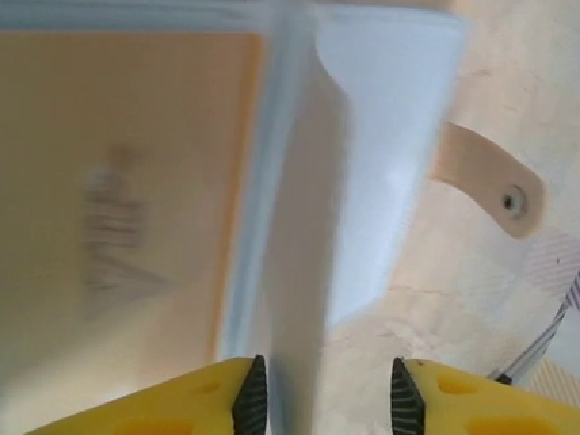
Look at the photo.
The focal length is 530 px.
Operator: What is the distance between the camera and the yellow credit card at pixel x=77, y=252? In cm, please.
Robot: 8.8 centimeters.
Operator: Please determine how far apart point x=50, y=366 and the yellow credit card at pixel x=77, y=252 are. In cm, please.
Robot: 2.2 centimeters.
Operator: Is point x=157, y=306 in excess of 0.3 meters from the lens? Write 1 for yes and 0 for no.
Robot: 0
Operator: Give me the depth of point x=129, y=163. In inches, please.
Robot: 3.4 inches.
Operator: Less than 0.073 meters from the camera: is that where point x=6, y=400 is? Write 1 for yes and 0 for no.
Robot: 0
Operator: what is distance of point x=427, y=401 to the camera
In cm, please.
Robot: 7.2 centimeters.
